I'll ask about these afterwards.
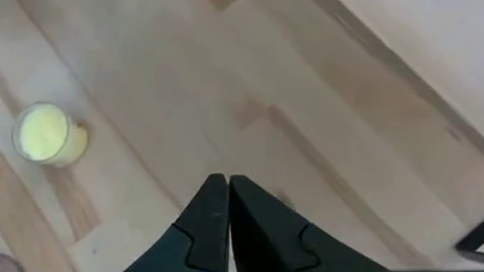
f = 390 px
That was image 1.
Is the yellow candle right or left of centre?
Left.
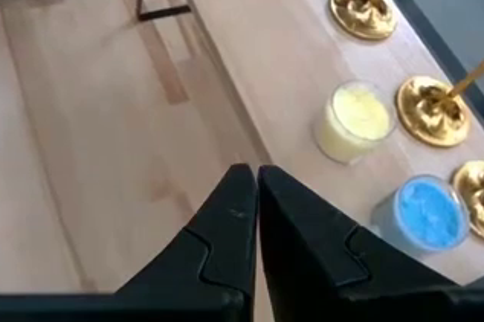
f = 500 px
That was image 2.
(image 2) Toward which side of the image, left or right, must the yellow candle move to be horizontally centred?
Left.
